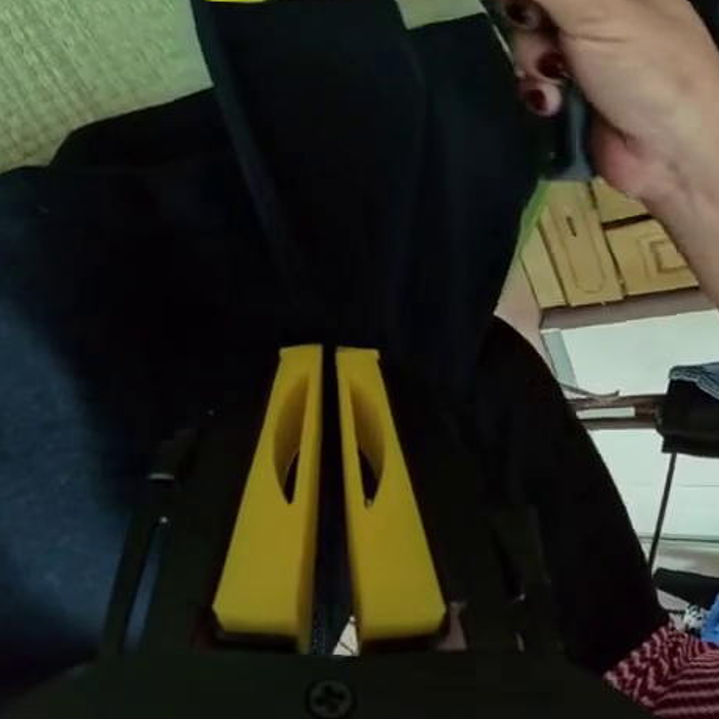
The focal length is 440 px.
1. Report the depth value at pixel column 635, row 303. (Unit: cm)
Around 173.7 centimeters.
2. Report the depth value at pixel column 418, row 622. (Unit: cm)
Around 6.2 centimeters.
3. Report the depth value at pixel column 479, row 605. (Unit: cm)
Around 6.4 centimeters.
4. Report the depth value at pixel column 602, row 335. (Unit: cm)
Around 188.3 centimeters.
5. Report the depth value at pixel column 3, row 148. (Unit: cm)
Around 16.7 centimeters.
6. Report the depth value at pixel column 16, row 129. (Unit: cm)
Around 17.0 centimeters.
